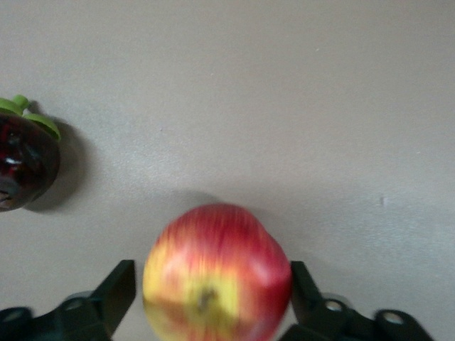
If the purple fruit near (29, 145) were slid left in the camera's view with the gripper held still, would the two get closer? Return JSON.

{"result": "no"}

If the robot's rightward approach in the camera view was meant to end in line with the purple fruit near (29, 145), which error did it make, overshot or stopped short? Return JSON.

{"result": "overshot"}

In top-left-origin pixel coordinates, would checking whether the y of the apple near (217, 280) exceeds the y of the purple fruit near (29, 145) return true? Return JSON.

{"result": "yes"}

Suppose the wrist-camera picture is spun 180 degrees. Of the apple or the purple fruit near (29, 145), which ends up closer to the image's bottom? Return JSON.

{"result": "the purple fruit"}

